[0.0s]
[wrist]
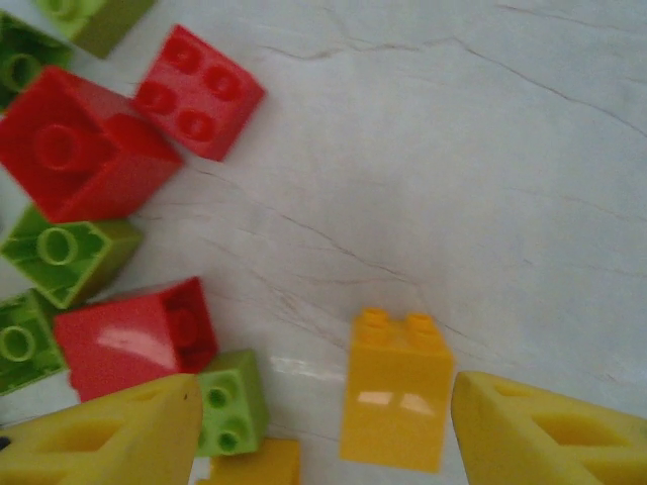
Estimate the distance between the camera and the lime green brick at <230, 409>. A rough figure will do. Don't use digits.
Fourteen centimetres

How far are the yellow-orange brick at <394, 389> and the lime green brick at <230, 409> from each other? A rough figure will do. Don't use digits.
Six centimetres

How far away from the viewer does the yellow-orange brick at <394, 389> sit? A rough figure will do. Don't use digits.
Twelve centimetres

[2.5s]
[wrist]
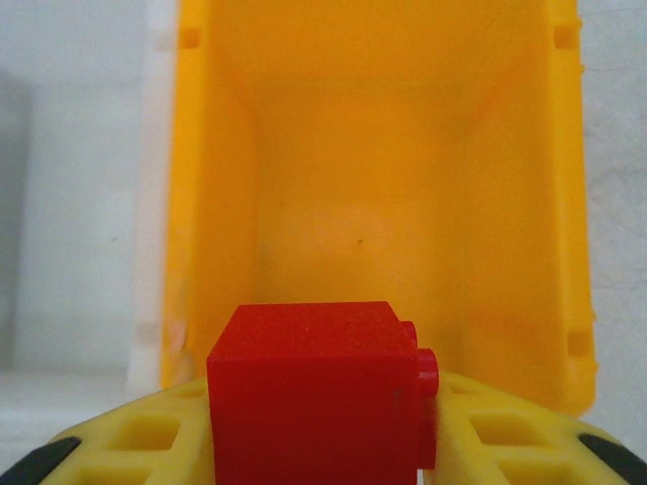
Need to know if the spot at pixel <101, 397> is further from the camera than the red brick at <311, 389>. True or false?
True

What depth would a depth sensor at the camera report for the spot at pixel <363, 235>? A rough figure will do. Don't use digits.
Nineteen centimetres

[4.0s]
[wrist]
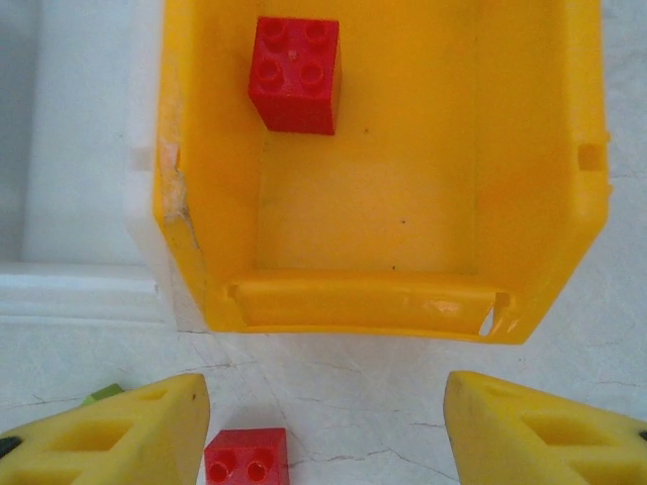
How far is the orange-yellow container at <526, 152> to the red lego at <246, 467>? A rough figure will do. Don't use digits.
Sixteen centimetres

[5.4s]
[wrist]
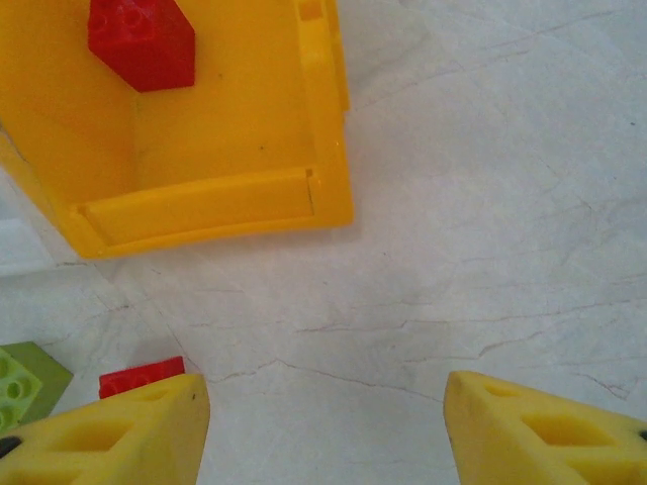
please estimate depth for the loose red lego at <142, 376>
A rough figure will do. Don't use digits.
Seventeen centimetres

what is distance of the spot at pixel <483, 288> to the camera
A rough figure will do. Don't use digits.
Seventeen centimetres

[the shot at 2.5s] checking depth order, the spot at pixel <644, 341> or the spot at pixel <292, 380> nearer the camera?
The spot at pixel <292, 380>

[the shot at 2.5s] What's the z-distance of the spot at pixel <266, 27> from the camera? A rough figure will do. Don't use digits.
Fifteen centimetres

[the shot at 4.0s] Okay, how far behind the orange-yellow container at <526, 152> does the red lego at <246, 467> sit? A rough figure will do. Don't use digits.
Three centimetres

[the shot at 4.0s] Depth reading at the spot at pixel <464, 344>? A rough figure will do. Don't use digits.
Eighteen centimetres

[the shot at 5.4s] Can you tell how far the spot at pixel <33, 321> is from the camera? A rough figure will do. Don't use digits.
Twenty-one centimetres

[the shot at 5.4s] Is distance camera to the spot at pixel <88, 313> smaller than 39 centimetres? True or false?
True

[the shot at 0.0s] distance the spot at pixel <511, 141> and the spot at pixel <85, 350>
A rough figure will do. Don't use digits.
Sixteen centimetres

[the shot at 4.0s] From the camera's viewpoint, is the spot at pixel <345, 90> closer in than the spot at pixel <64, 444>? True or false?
False

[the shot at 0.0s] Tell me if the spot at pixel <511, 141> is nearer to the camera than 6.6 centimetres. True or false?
False

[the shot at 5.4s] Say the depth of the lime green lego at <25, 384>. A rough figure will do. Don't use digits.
Eighteen centimetres

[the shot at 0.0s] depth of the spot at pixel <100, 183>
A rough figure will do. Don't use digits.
Eleven centimetres

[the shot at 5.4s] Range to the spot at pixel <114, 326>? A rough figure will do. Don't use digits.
Twenty centimetres

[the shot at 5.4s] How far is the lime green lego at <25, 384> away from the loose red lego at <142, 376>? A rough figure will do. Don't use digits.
Six centimetres

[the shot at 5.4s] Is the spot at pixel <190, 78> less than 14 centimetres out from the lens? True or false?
False

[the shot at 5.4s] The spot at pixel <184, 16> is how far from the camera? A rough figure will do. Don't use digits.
Twenty centimetres

